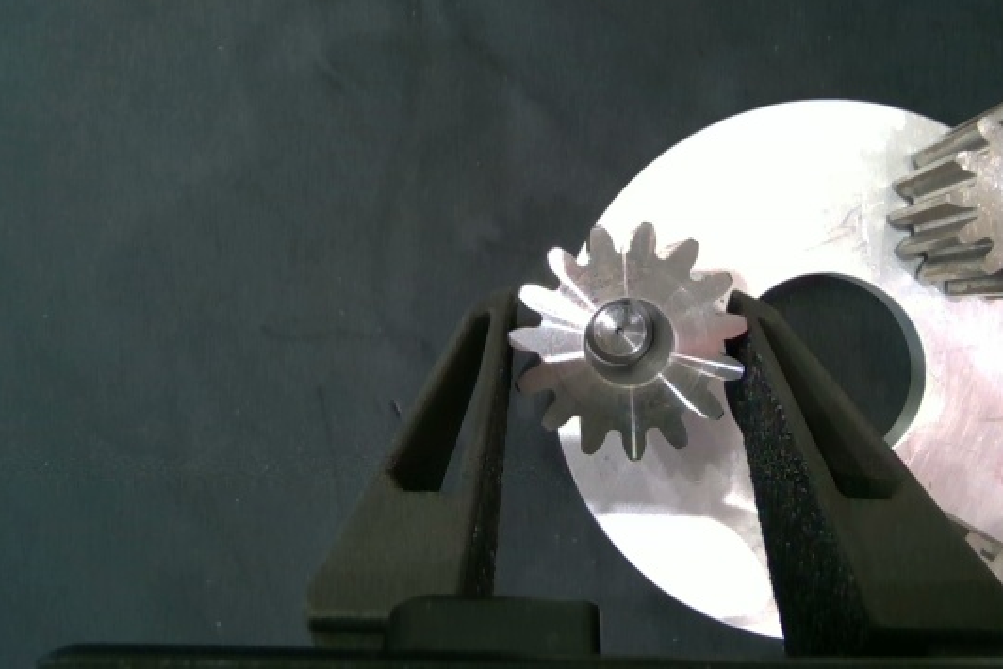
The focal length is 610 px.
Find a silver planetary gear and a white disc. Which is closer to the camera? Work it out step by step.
Silver planetary gear: pixel (632, 330), depth ≈ 11.4 cm
White disc: pixel (770, 187), depth ≈ 15.5 cm
Comparison: 11.4 < 15.5
Closer to the camera: silver planetary gear
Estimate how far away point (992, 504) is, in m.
0.15
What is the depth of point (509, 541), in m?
0.17
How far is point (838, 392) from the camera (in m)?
0.09
